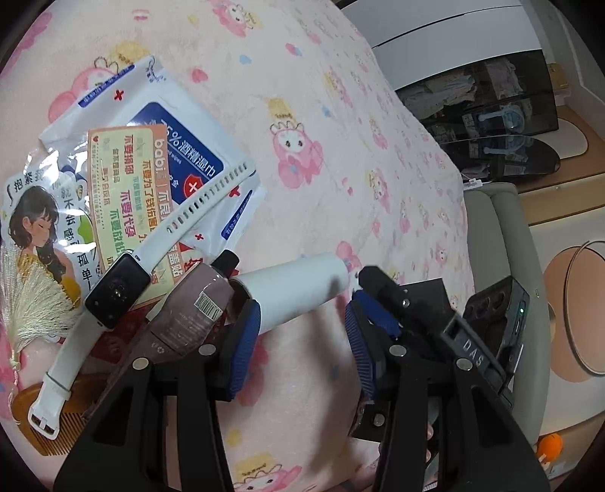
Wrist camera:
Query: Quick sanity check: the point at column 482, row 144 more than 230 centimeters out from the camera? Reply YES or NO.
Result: NO.
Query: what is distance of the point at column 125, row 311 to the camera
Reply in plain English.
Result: Looks like 9 centimeters.
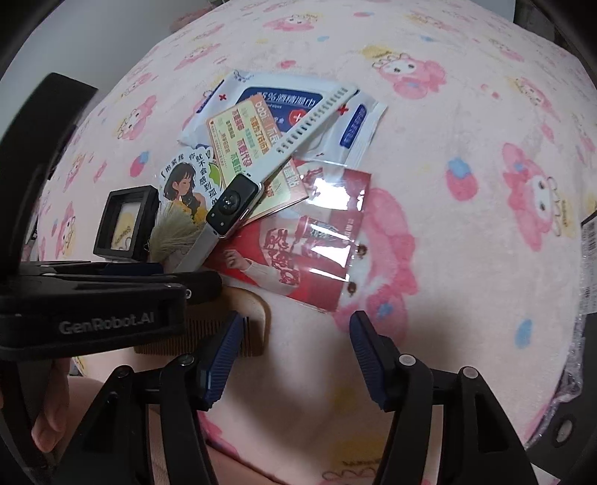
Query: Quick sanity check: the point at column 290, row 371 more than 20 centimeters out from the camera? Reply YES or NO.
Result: NO.
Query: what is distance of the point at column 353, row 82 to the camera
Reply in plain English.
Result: Looks like 16 centimeters.
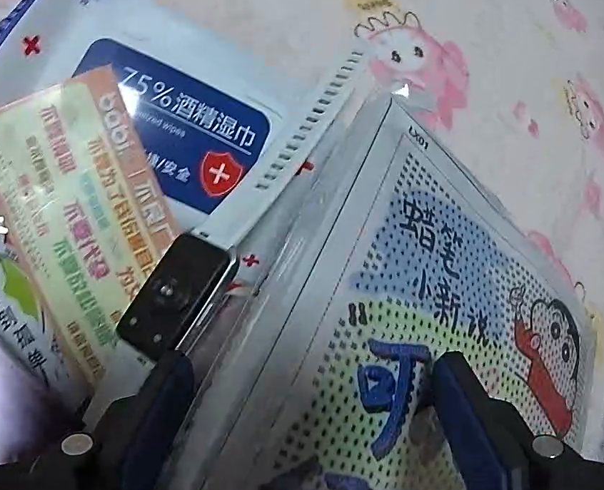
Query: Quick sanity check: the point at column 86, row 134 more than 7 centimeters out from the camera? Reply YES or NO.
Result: YES.
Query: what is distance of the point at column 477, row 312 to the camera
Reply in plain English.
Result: Looks like 13 centimeters.
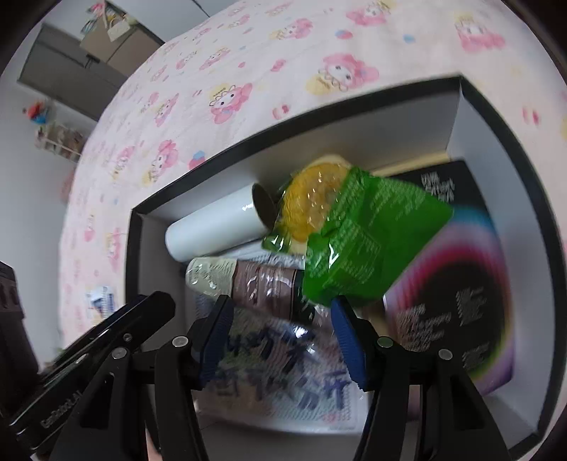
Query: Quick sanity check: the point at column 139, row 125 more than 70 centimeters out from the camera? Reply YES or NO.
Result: NO.
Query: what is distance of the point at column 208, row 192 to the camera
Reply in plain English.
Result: Looks like 17 centimeters.
